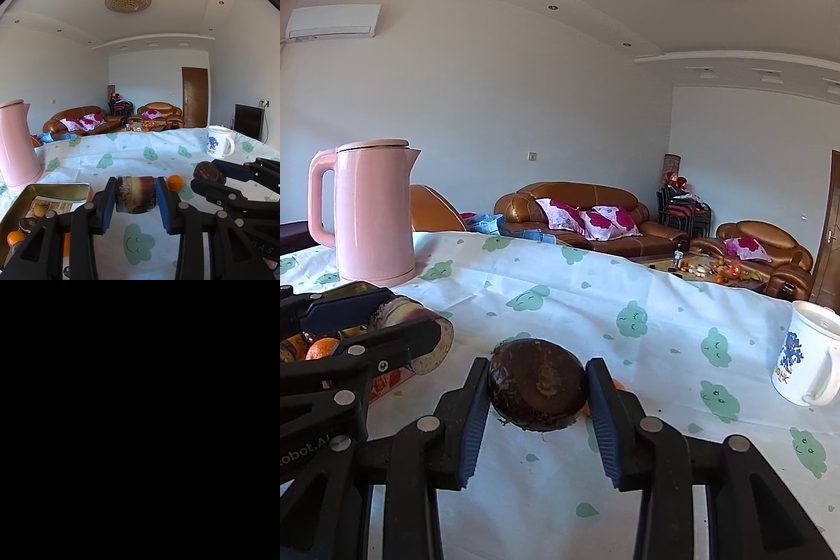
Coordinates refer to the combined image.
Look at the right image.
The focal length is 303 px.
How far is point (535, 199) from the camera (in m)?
2.702
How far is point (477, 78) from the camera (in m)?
2.262
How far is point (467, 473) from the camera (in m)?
0.070
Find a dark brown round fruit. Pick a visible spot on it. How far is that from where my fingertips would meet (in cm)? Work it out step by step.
Where the fingertips would meet: pixel (539, 371), depth: about 12.9 cm
Dark brown round fruit: pixel (537, 384), depth: about 10.3 cm
Ahead = object depth - fingertip depth = 10.3 - 12.9 = -2.6 cm
Right of the fingertips: about -0.1 cm
Down from the fingertips: about -0.3 cm
Total distance = sqrt(ahead^2 + right^2 + down^2) = sqrt((-2.6)^2 + (-0.1)^2 + (-0.3)^2) = 2.6 cm
